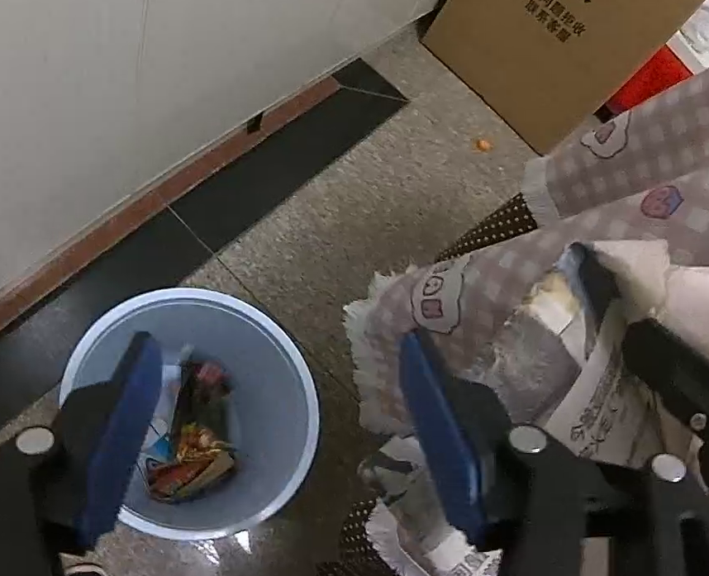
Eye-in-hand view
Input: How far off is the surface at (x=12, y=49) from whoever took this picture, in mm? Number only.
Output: 287
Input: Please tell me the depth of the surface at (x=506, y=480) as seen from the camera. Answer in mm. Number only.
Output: 77
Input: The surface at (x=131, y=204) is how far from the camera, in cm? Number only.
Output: 71.3
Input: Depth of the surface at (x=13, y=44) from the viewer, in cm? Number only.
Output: 28.5
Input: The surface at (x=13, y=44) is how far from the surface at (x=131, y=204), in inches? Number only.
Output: 17.3
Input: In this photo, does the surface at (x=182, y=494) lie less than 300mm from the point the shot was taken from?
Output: no
